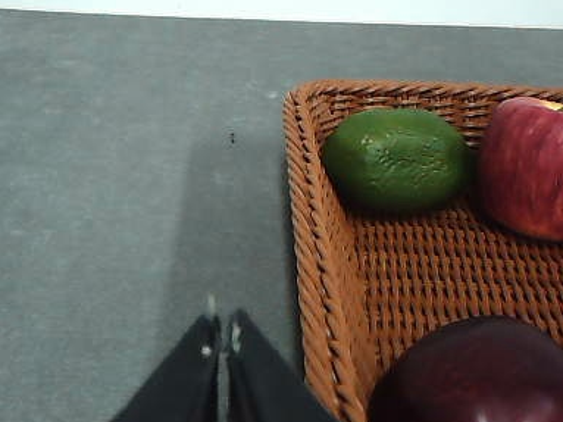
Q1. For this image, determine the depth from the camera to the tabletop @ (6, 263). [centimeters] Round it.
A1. 34 cm, roughly.

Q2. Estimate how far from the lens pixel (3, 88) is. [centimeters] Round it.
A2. Maybe 53 cm.

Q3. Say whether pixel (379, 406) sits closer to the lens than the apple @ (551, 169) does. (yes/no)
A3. Yes

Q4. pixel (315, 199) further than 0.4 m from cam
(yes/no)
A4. No

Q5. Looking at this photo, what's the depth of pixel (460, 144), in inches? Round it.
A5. Maybe 14 in.

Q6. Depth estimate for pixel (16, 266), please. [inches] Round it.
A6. About 13 in from the camera.

